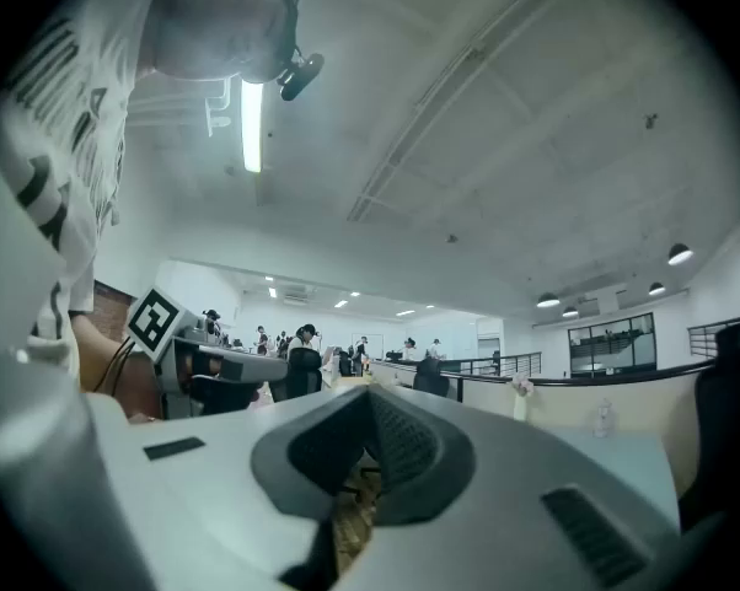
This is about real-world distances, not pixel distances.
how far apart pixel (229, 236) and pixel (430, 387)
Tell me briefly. Best guess: 3.36 m.
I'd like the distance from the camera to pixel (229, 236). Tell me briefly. That's 2.40 m.
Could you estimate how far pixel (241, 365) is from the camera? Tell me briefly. Looks like 0.15 m.
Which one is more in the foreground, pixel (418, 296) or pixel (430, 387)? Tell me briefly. The nearer one is pixel (430, 387).
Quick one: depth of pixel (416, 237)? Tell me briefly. The depth is 3.52 m.
